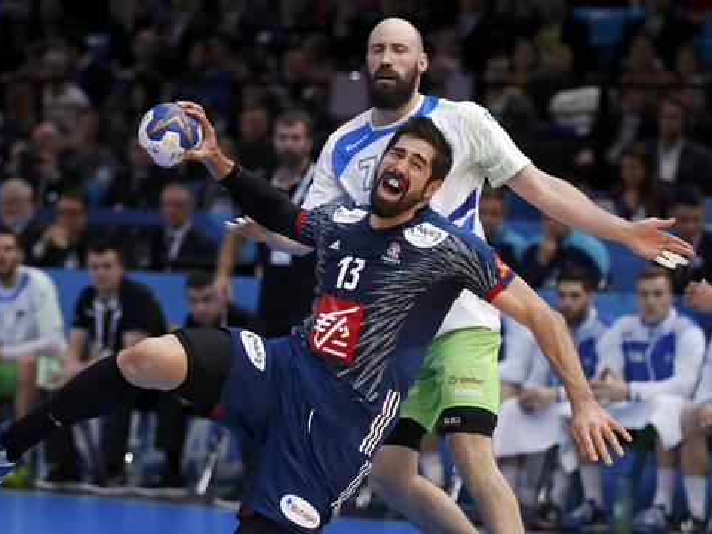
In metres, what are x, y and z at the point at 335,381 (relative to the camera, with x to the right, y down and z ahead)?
(-0.07, 0.41, 5.83)

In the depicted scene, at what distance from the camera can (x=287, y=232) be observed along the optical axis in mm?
6162

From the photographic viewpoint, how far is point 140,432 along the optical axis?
11.4 meters

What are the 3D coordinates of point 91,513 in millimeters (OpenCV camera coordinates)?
(-1580, 1474, 9896)

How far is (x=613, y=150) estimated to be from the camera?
12.9 meters

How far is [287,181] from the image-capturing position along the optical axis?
9743mm

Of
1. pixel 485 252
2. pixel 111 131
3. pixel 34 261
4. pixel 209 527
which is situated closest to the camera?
pixel 485 252

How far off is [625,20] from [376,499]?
21.1ft

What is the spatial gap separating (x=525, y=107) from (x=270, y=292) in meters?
3.99

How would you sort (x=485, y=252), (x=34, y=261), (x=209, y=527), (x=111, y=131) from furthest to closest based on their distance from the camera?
1. (x=111, y=131)
2. (x=34, y=261)
3. (x=209, y=527)
4. (x=485, y=252)

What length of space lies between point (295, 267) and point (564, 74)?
5.12 metres

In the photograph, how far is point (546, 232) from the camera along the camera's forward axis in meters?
10.9

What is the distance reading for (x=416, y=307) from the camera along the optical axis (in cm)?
590

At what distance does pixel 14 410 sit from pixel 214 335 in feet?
19.2

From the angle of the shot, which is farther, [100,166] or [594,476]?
[100,166]

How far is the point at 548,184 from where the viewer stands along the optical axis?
21.5 feet

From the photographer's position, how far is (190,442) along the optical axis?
11.3 m

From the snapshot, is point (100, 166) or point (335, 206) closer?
point (335, 206)

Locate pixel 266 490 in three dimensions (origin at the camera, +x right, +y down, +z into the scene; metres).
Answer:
(-0.31, 0.77, 5.73)

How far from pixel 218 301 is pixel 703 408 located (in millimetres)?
3221

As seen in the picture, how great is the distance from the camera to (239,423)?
590 cm

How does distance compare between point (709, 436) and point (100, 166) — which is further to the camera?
point (100, 166)

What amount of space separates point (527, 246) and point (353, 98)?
9.58 ft
